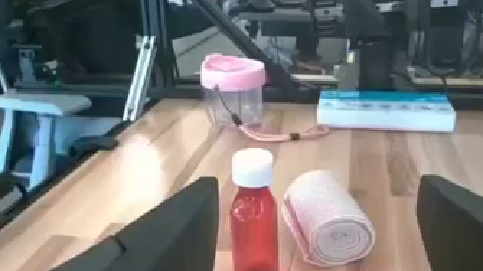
Input: The knitted white gauze roll — how wide is it in reality in centimetres? Return JSON.
Output: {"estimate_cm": 6.0}
Input: The knitted white gauze roll, length end to end in centimetres? Return JSON.
Output: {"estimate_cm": 8.5}
